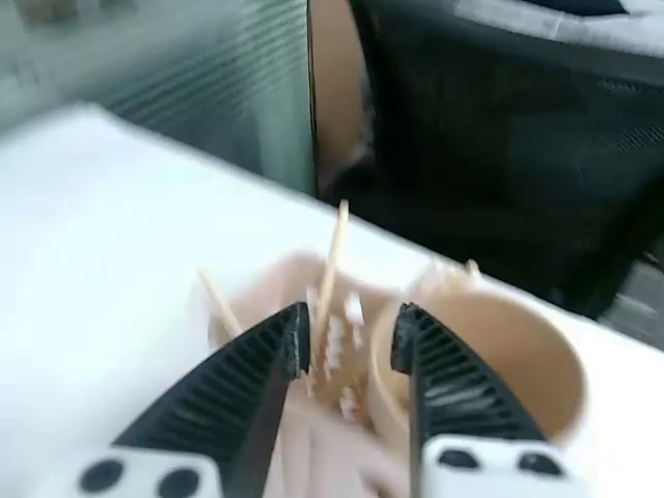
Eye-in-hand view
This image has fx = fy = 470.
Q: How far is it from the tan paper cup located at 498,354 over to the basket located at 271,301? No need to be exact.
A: 111 mm
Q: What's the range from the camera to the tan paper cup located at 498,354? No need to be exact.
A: 214 mm
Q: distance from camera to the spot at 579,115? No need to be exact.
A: 484 mm
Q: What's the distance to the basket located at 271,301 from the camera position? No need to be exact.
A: 235 mm
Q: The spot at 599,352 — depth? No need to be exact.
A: 381 mm
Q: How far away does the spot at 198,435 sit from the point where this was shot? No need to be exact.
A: 84 mm
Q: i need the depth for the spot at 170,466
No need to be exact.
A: 73 mm
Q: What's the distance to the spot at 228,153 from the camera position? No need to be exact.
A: 1015 mm
